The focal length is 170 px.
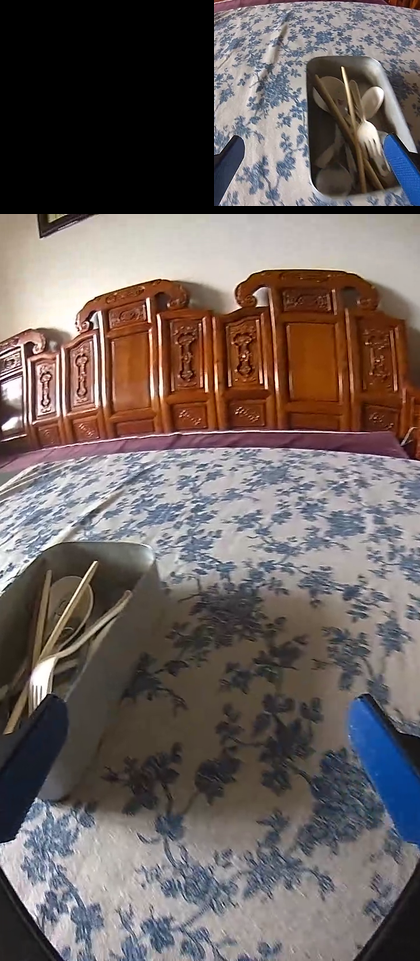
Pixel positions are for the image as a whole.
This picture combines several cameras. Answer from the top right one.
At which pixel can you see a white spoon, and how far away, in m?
(372, 97), 0.264 m

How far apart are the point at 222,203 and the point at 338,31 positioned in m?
0.450

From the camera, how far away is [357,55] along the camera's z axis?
14.48 inches

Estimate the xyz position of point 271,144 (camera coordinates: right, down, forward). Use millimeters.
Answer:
(-64, 60, 235)

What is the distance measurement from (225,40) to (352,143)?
16.44 inches

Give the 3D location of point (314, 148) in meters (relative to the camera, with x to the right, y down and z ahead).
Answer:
(-0.003, 0.061, 0.228)

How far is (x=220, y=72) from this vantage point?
0.326 metres

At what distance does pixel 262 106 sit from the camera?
0.276 m

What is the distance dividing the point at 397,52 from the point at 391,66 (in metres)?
0.065

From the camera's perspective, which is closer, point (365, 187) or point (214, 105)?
point (365, 187)

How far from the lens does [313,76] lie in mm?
260

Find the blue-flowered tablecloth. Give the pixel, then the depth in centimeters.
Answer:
(247,92), 29.3 centimeters

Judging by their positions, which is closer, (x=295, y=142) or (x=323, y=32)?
(x=295, y=142)

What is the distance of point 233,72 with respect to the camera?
1.070 feet

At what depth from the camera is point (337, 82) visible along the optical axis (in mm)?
272

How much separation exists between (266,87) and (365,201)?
24.2cm

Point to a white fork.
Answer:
(367, 135)

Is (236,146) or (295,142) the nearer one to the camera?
(236,146)

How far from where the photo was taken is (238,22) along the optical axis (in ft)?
1.571

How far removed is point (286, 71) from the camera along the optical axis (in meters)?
0.328

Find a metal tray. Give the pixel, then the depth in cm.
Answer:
(392, 99), 22.6 cm
